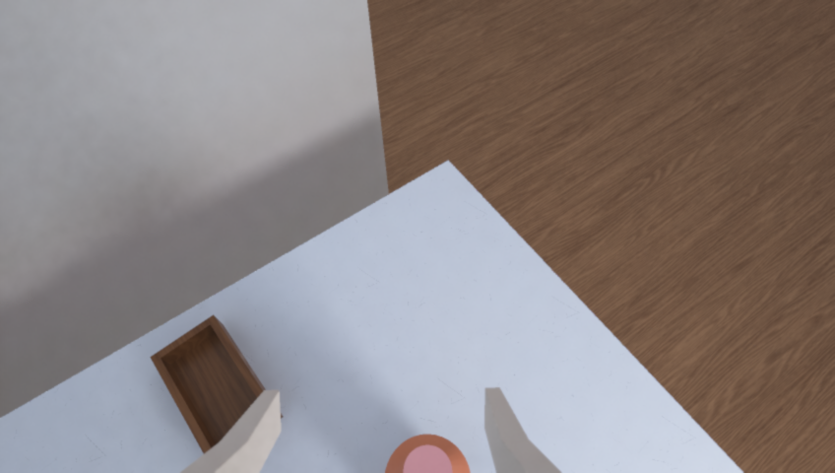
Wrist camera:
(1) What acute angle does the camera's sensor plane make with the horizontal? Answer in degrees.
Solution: 31 degrees
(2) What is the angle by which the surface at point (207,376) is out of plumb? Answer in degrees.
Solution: 90 degrees
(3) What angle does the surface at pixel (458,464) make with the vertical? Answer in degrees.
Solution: 25 degrees
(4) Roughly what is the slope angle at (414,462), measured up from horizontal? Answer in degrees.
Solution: 0 degrees
